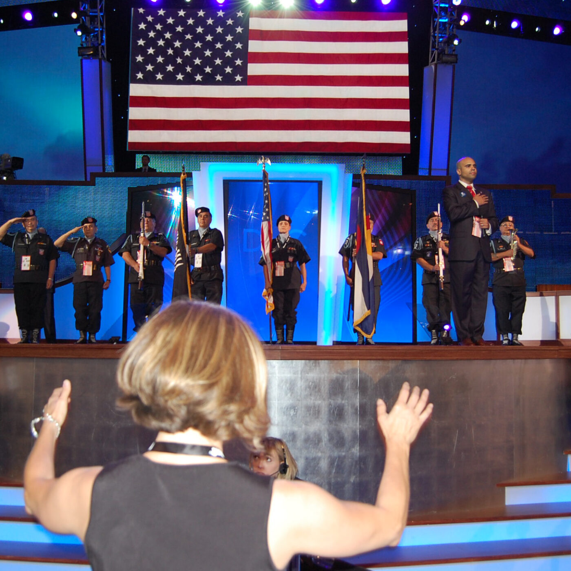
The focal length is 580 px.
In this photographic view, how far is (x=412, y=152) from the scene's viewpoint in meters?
9.62

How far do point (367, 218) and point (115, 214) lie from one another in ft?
13.1

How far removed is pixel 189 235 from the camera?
6.39m

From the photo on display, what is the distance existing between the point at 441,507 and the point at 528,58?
10057 mm

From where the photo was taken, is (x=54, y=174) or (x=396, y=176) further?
(x=54, y=174)

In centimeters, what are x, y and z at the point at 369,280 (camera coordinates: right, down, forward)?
(81, -5, 564)

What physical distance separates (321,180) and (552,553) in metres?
5.79

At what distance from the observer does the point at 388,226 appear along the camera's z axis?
8.22 metres

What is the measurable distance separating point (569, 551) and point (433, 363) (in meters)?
1.36

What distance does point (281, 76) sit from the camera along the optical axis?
8500mm

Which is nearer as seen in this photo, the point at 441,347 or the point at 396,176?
the point at 441,347

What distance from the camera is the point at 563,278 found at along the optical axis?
8.53 meters

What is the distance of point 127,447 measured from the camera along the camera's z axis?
398 cm

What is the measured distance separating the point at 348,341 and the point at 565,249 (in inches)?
138

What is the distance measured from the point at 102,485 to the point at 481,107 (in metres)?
11.9

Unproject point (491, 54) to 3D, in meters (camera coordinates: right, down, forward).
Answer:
(3.92, -4.40, 11.09)

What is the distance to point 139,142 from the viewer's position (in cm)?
845

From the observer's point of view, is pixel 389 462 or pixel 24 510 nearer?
pixel 389 462

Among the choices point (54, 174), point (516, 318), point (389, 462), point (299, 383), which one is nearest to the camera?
point (389, 462)

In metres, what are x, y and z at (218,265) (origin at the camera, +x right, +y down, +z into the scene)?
(-0.71, -0.21, 6.18)

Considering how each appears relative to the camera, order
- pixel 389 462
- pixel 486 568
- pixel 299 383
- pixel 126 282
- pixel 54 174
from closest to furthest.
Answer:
pixel 389 462 → pixel 486 568 → pixel 299 383 → pixel 126 282 → pixel 54 174

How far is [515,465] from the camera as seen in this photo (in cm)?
412

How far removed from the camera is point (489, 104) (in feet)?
37.4
